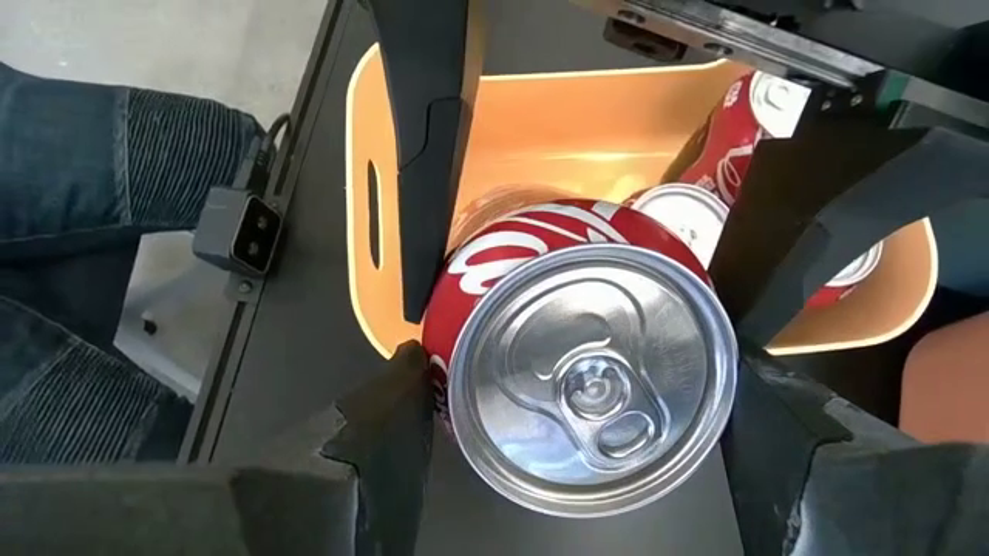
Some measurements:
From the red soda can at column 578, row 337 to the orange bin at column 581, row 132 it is eleven inches.
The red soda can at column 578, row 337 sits three inches from the camera.
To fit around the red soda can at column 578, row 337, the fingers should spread two inches.
